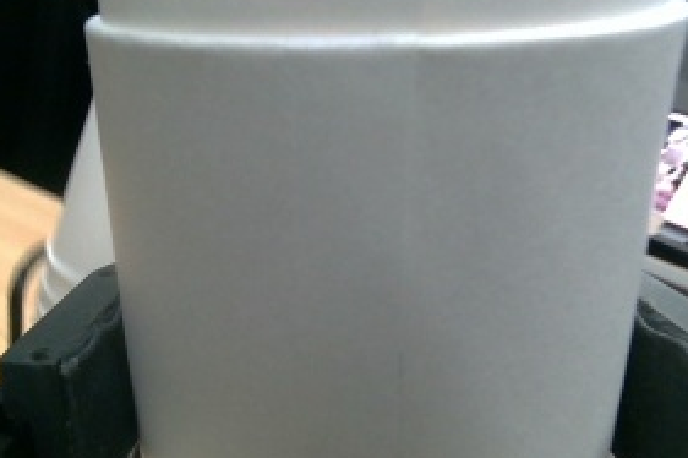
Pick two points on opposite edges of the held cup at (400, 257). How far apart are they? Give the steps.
True size ≈ 6.0 cm
Endpoints: (116, 257), (640, 257)
Size in the image = 640 - 116 = 524 px
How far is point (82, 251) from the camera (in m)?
0.233
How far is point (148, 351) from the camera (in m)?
0.064
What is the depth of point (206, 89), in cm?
4.6
